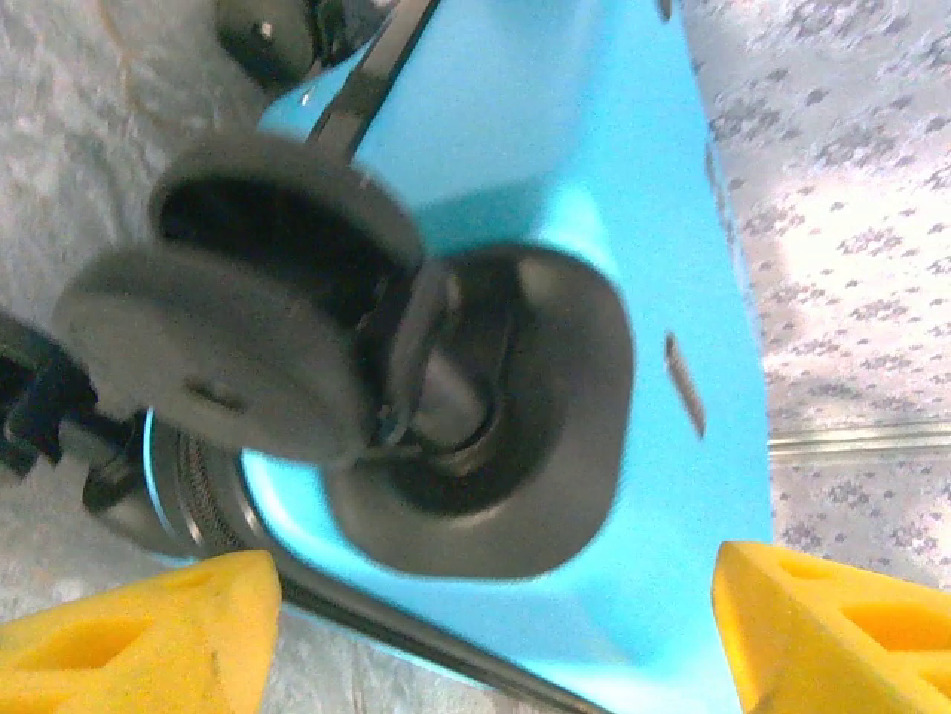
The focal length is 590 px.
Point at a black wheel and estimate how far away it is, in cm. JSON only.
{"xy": [269, 36], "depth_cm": 32.2}
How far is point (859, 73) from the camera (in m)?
0.372
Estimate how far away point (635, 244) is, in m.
0.177
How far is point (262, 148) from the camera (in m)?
0.099
